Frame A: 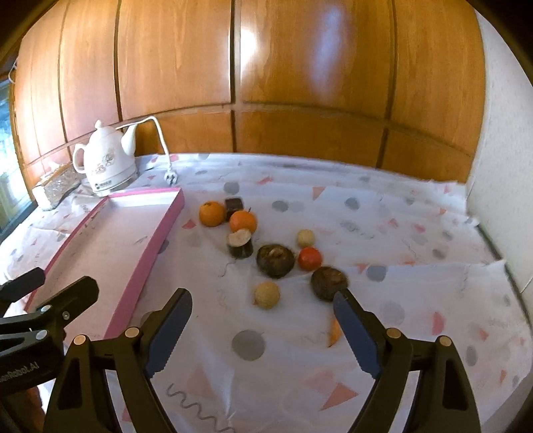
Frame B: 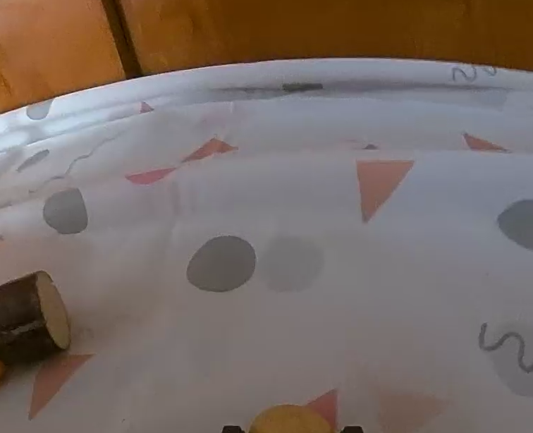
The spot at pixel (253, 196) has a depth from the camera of 20.0 cm.
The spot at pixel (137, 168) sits 26.2 cm from the camera.
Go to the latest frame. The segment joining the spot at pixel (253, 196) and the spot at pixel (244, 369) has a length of 8.3 cm.
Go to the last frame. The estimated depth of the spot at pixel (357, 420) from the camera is 12.3 cm.
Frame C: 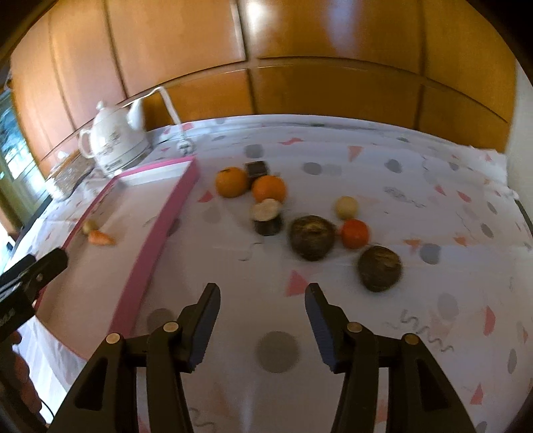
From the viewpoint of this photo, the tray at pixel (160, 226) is 20.3 cm away.
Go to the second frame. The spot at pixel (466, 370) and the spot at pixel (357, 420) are 4.2 cm apart.
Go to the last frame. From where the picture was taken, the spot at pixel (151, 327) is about 14.9 cm away.
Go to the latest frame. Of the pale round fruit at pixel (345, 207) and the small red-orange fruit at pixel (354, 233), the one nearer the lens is the small red-orange fruit.
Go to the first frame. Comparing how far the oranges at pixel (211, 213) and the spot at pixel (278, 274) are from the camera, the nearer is the spot at pixel (278, 274).
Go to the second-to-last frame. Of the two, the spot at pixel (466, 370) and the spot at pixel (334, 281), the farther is the spot at pixel (334, 281).
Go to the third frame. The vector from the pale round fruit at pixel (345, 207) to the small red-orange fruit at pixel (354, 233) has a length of 4.1 cm.
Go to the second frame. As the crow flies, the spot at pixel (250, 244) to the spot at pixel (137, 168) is 11.1 cm.
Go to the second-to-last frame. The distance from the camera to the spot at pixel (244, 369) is 14.4 cm.
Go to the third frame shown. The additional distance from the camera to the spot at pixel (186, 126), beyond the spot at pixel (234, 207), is 18.3 cm.
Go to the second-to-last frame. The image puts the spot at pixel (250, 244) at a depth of 19.1 cm.
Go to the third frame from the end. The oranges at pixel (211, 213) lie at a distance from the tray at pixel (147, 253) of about 11.3 cm.
